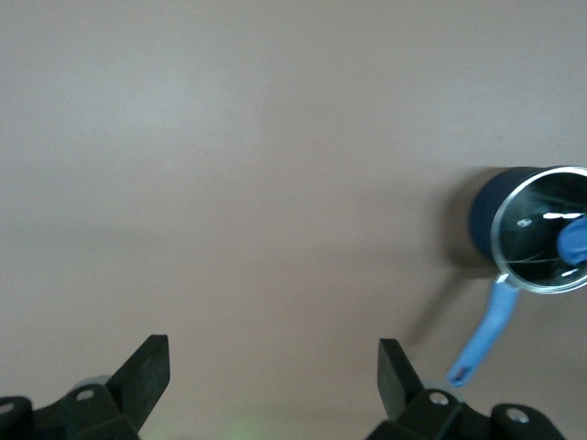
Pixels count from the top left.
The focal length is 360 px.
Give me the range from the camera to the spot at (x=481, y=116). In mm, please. 519 mm
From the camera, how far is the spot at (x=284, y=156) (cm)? 53.5 cm
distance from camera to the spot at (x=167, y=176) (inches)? 21.4 in
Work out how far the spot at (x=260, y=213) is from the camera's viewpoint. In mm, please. 553 mm
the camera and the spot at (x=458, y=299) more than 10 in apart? yes
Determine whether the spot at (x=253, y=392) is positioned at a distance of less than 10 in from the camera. no
